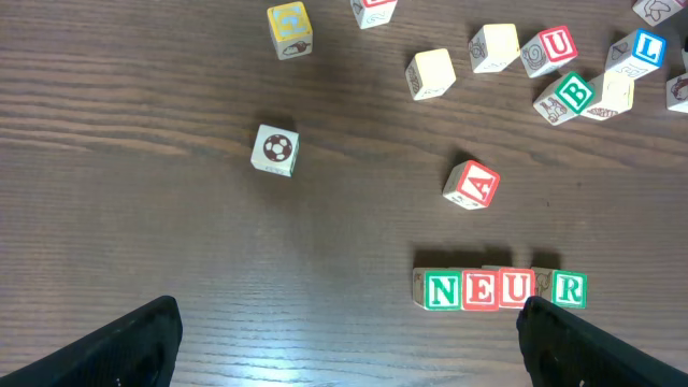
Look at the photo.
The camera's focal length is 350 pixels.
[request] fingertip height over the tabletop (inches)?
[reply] 7.6
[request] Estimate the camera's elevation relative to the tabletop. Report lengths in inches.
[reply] 11.5
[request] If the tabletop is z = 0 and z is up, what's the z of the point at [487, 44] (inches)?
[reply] 1.2
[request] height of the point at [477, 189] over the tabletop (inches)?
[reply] 1.2
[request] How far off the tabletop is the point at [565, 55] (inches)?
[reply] 1.2
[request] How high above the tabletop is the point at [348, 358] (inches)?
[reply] 0.0
